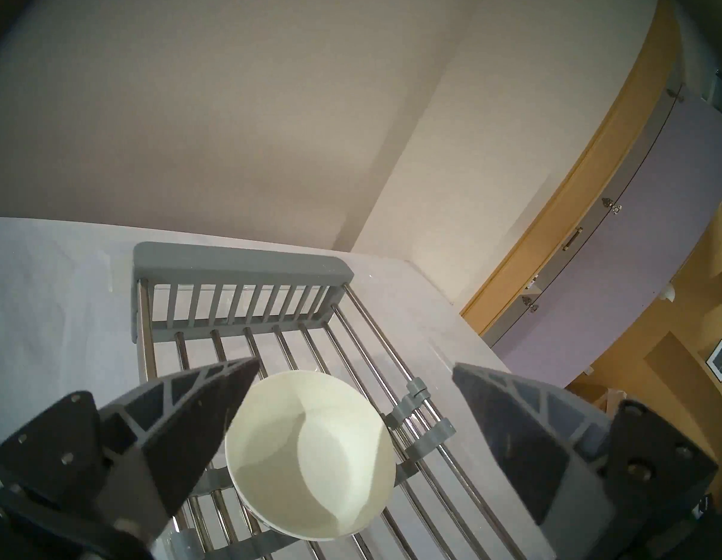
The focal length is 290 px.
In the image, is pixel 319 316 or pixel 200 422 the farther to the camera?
pixel 319 316

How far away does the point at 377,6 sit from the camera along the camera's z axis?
2.402 ft

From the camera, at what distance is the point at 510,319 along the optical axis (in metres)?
1.681

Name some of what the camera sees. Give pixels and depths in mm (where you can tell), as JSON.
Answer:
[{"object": "grey drying rack", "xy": [241, 257], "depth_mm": 265}, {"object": "cream bowl", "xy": [311, 454]}]

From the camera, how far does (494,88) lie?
854mm

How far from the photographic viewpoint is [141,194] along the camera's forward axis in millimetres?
760

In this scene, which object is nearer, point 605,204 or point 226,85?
point 226,85

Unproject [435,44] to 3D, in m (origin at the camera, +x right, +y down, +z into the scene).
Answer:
(0.254, -0.797, 0.888)

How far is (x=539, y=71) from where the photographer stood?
2.464ft

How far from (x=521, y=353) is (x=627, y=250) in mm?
836

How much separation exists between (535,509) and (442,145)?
1107 millimetres

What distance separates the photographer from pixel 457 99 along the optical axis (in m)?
0.949

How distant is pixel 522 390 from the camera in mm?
81

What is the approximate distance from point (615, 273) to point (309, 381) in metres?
1.776

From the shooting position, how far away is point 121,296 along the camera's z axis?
0.425m

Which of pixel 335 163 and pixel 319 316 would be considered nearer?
pixel 319 316

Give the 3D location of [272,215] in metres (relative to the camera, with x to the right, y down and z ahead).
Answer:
(-0.316, -0.234, 1.035)

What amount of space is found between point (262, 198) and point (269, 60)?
1.362ft
